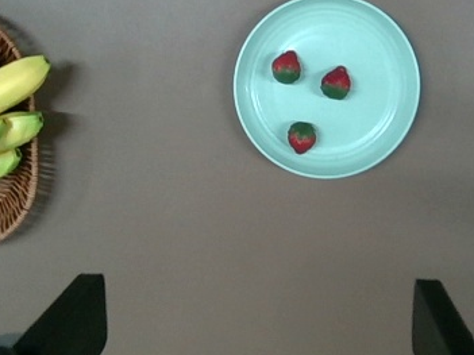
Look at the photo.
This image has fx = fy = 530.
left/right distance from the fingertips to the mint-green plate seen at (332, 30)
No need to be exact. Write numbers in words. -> five centimetres to the right
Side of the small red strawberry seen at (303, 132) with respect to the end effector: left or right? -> right
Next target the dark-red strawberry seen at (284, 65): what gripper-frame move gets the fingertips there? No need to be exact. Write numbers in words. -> zero centimetres to the right; eight centimetres up; thirty-nine centimetres forward
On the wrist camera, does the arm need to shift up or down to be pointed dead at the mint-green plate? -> up
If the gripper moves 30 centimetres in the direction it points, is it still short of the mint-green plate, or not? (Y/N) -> Y
